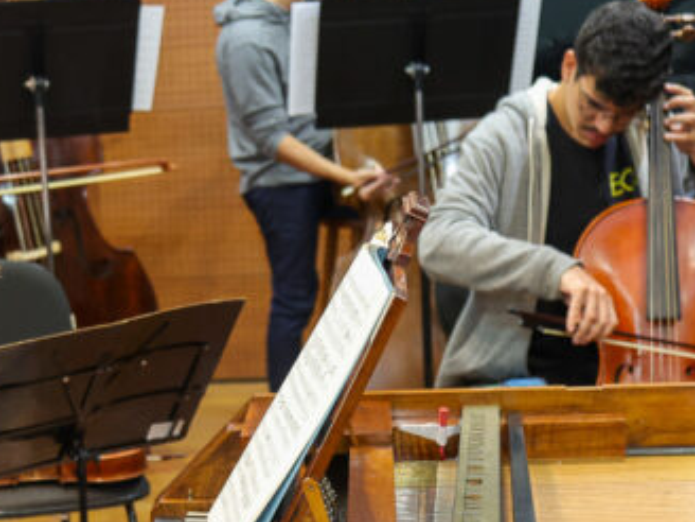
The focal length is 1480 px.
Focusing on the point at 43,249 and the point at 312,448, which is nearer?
the point at 312,448

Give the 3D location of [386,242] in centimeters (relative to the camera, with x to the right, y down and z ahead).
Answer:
(4, -2, 167)

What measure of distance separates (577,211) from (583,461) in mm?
1232

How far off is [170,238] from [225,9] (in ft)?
4.44

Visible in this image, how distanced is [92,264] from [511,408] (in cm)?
269

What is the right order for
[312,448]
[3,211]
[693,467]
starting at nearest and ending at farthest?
[312,448], [693,467], [3,211]

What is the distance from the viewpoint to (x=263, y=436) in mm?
1667

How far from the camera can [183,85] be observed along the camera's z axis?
6084mm

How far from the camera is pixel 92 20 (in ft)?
13.7

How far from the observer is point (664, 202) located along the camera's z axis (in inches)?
121

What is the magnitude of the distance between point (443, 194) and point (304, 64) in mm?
1075

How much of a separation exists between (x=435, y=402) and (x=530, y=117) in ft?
3.91

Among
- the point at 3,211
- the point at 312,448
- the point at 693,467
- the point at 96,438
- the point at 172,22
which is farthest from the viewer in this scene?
the point at 172,22

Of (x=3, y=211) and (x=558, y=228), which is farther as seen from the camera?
(x=3, y=211)

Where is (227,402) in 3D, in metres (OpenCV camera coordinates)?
(-0.47, 0.55, 5.79)

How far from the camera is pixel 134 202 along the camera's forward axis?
6103 millimetres

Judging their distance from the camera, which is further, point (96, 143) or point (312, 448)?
point (96, 143)

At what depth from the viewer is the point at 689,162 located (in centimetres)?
345

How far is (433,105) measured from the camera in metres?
4.58

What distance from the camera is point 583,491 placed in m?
2.11

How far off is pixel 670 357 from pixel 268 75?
7.38ft

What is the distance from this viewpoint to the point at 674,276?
3.04m

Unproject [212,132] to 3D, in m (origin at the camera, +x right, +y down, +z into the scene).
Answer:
(-0.56, -0.53, 6.13)
